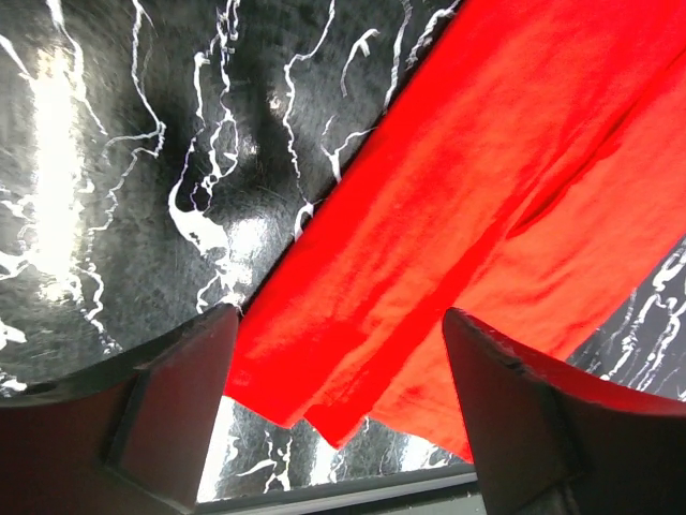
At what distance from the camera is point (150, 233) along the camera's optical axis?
0.567ft

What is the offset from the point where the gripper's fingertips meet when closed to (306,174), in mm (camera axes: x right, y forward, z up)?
(-15, 36, 58)

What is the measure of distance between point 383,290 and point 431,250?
0.033m

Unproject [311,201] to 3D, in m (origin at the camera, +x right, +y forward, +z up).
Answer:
(-0.015, 0.192, 0.028)

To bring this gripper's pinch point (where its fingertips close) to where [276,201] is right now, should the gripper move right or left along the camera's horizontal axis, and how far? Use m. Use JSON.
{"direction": "left", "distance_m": 0.029}

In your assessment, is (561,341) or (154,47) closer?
(154,47)

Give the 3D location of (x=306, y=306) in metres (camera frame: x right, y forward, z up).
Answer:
(-0.019, 0.208, -0.022)

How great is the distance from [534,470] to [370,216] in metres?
0.136

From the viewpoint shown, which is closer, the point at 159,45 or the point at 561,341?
the point at 159,45

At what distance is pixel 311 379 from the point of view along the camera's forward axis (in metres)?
0.225

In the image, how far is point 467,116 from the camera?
195 mm

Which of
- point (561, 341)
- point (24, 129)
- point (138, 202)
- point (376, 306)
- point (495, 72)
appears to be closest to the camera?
point (24, 129)

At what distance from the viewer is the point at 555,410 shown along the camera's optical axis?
73mm

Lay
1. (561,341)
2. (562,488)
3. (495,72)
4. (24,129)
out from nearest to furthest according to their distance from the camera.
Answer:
(562,488), (24,129), (495,72), (561,341)

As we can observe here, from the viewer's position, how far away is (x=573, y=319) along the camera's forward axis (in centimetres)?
29.7

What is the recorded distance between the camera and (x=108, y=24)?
0.454 feet

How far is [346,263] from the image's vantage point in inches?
8.13

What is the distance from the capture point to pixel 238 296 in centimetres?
20.0

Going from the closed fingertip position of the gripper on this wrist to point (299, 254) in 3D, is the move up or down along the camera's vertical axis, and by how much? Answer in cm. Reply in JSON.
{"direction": "up", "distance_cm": 2.2}

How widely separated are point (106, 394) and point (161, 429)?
0.082 feet

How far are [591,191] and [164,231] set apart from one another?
23.6 cm

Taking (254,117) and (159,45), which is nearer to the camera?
(159,45)

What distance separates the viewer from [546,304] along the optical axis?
0.916 feet

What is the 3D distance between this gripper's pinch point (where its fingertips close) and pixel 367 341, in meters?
0.088

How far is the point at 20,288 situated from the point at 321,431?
0.550 ft

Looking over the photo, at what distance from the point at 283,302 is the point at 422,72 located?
122 mm

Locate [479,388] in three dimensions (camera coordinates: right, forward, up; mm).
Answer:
(36, 112, -34)
